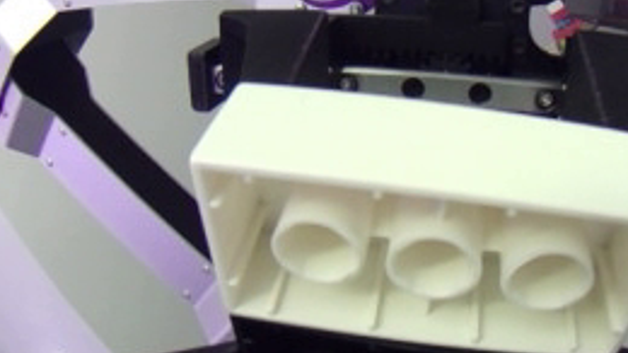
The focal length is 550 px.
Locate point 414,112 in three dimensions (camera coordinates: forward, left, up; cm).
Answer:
(7.3, -1.3, 0.9)

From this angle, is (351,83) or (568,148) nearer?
(568,148)

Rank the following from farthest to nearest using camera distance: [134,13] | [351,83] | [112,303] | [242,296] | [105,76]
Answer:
[134,13] > [105,76] > [112,303] > [351,83] > [242,296]

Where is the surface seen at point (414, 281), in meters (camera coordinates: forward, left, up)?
(0.073, -0.013, -0.014)

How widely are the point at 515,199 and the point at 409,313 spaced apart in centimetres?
2.8

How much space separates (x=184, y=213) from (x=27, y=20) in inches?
6.43

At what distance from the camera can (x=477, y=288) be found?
0.078 meters

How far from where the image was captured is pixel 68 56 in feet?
1.114

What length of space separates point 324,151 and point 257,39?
7.7cm

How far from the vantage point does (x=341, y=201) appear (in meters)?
0.070

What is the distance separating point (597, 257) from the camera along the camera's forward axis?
0.230ft

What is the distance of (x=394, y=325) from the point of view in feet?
0.259

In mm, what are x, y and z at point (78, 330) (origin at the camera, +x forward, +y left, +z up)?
(1166, 562, -340)

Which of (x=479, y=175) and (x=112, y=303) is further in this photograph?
(x=112, y=303)

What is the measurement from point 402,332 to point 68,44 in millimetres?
334

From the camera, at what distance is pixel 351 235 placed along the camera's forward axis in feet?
0.225

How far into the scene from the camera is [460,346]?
7.8 cm

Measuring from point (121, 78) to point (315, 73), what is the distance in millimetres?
1520

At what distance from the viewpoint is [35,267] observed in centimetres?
112.3

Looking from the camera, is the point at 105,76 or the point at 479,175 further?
the point at 105,76

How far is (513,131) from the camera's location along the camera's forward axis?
0.227ft

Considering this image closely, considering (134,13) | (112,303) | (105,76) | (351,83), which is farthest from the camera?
(134,13)
